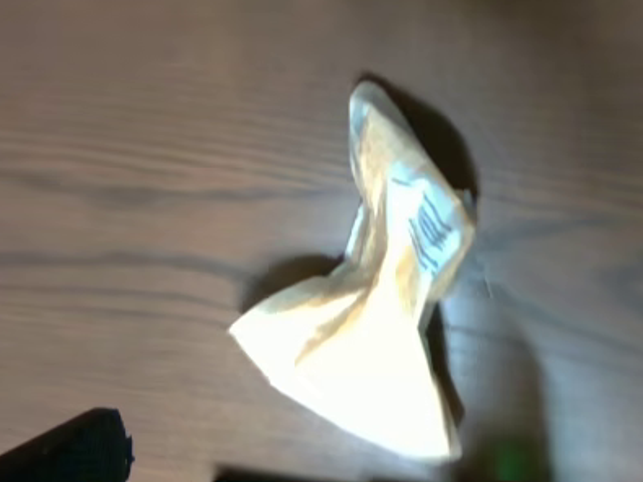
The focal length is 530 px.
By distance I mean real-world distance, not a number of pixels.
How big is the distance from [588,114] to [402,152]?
103 mm

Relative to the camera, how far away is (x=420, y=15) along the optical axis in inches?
10.41

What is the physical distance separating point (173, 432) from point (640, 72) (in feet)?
1.180

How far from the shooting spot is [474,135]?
0.274 m

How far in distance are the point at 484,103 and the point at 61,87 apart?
237mm

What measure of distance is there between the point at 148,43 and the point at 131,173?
0.243 feet

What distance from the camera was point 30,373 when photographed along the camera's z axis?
1.257 feet

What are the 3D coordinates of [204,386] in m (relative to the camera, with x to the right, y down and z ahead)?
(-0.076, 0.096, 0.356)

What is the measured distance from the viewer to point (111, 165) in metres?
0.324

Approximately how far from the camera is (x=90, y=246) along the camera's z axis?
13.53 inches

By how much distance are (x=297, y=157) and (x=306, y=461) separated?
20.4 cm

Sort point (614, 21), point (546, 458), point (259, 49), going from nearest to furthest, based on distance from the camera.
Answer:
point (614, 21), point (259, 49), point (546, 458)

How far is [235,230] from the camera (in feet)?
1.048

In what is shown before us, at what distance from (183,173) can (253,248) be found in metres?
0.059

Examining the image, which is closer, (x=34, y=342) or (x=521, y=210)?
(x=521, y=210)

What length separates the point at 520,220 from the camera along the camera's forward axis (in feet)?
0.922

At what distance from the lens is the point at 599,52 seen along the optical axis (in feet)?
0.821

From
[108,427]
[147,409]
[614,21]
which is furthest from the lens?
[147,409]

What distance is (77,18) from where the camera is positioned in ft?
0.999

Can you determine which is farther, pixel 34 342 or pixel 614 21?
pixel 34 342

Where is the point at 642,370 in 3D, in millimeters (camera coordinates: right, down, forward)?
(187, 76, 288)

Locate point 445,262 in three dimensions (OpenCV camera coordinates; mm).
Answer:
(57, 10, 238)
